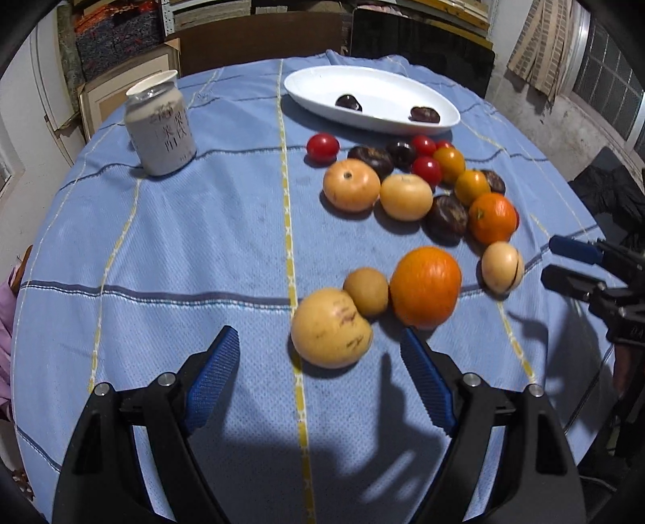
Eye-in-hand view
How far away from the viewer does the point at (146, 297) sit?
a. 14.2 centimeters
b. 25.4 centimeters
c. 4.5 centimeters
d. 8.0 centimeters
a.
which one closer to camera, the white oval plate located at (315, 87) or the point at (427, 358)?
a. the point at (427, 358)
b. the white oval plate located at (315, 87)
a.
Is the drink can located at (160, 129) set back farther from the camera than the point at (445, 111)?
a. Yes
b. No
b.
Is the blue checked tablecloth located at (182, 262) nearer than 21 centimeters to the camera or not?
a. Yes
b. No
a.
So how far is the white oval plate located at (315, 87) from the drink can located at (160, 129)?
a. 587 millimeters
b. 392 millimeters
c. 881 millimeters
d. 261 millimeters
d.
